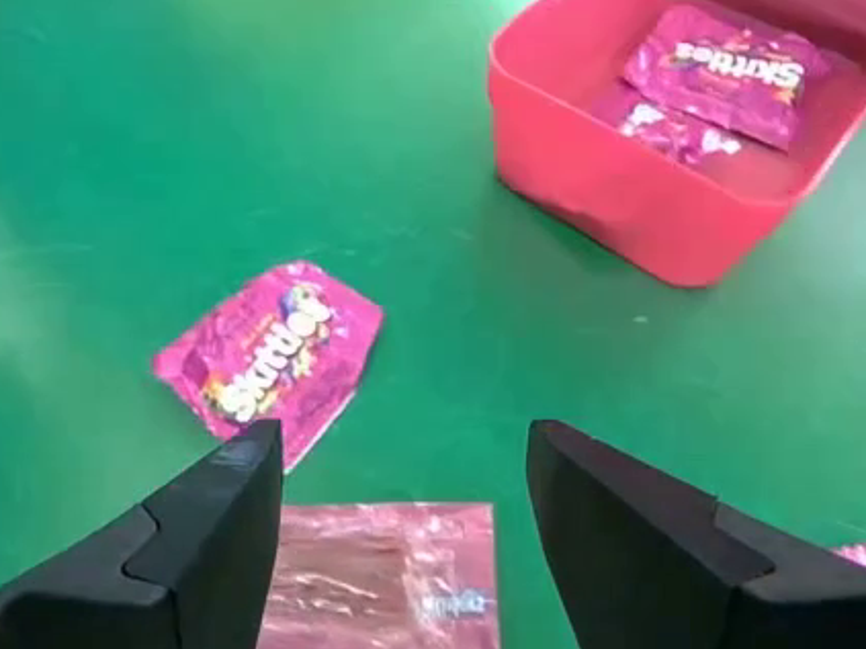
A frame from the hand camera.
As shown by the wrist cam, the gripper reaches the pale pink packet at pixel [383, 572] in aim by moving down.
Compared with the fingertips, the pale pink packet at pixel [383, 572] sits off to the side by 0.3 centimetres to the left.
Moving straight along its axis, the tool tip reaches the level of the pale pink packet at pixel [383, 572] after 9.0 centimetres.
